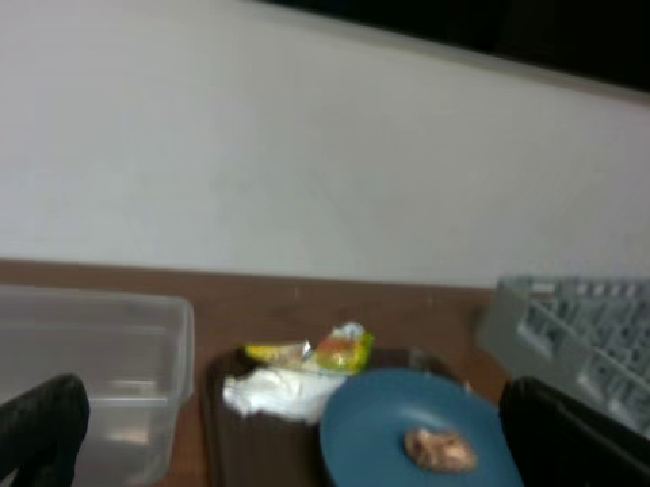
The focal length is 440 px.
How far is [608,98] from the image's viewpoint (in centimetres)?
73.3

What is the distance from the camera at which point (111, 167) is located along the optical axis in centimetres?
56.3

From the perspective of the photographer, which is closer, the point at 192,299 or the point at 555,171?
the point at 192,299

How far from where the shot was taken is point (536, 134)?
28.48 inches

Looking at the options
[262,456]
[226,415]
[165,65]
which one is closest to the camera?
[262,456]

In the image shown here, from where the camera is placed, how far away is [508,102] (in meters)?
0.684

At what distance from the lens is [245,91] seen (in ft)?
1.874

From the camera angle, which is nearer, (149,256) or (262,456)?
(262,456)

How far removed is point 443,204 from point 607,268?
16.66 inches

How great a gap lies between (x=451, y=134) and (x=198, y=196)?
0.390 metres

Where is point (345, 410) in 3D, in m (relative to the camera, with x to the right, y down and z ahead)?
(0.019, 0.158, 0.416)

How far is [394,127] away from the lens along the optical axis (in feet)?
2.135

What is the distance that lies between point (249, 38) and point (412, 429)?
1.604ft

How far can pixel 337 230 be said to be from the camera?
0.697 metres

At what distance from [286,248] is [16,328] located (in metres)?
0.384

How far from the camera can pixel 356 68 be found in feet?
1.965

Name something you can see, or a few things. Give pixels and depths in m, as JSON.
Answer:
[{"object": "white wall", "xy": [267, 161], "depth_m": 0.619}]

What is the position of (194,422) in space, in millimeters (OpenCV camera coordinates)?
(-121, 166, 399)
